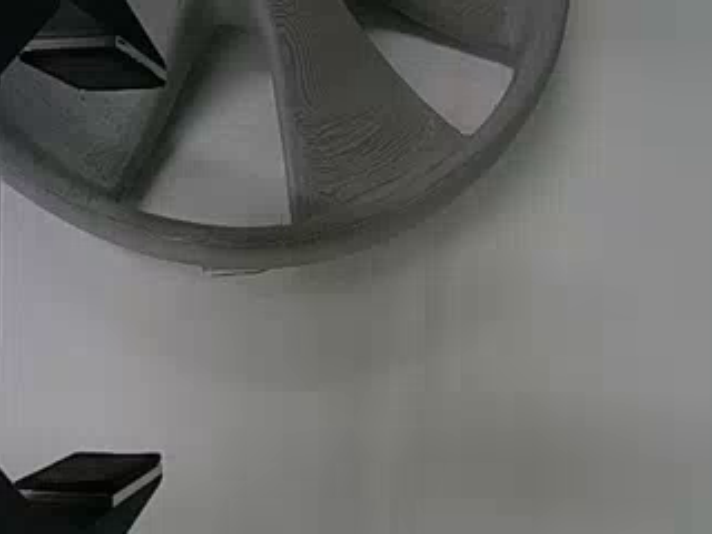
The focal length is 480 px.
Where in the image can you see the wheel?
(368, 152)

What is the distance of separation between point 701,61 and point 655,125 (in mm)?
55

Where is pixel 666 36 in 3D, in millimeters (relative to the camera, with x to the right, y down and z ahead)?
(187, -139, 272)

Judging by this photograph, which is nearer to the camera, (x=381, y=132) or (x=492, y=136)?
(x=492, y=136)

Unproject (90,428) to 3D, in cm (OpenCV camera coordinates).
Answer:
(-12.2, 7.5, 23.2)

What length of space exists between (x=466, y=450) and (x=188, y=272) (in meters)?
0.16

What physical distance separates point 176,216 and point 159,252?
0.159ft

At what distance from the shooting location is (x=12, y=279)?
0.24 metres

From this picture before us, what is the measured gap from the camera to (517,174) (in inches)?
10.05

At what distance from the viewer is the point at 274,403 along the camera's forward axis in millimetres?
235

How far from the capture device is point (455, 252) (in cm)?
24.8

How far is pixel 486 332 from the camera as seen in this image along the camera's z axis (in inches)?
9.52

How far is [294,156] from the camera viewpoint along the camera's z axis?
23.7 centimetres

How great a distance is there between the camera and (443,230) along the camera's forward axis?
0.818 ft

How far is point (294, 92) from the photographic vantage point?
0.777 ft

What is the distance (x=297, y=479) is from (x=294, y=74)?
7.66 inches

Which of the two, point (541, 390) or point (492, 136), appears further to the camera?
point (541, 390)
